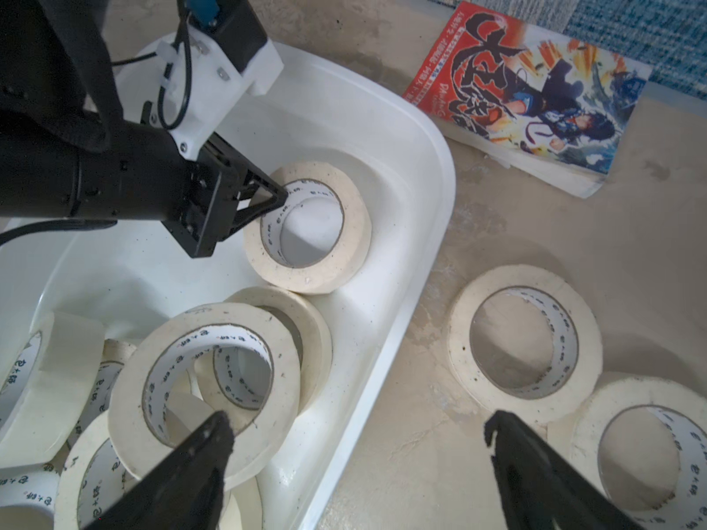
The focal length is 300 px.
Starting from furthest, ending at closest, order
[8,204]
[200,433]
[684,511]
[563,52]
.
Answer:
[563,52], [684,511], [8,204], [200,433]

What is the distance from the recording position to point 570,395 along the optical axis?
22.0 cm

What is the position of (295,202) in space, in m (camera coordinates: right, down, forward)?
(-0.061, -0.062, 0.316)

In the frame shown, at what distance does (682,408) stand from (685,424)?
0.055 feet

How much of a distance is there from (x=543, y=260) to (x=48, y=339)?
0.428 meters

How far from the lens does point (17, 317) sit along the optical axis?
28.9 centimetres

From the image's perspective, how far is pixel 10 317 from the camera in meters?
0.285

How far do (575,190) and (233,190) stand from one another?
299 mm

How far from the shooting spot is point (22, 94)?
124 mm

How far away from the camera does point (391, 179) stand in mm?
311

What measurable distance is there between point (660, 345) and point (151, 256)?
505mm

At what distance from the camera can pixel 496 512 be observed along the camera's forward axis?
0.243 meters

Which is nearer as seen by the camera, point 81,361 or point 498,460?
point 498,460

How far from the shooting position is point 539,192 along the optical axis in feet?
0.952

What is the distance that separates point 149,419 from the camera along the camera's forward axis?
0.192m

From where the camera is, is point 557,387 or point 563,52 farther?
point 563,52

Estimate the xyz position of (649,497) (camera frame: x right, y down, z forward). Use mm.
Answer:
(233, 171, 229)

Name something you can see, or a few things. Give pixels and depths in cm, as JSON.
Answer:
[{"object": "worktop", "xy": [541, 221], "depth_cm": 28.4}, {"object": "comic book", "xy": [534, 86], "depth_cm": 29.5}]
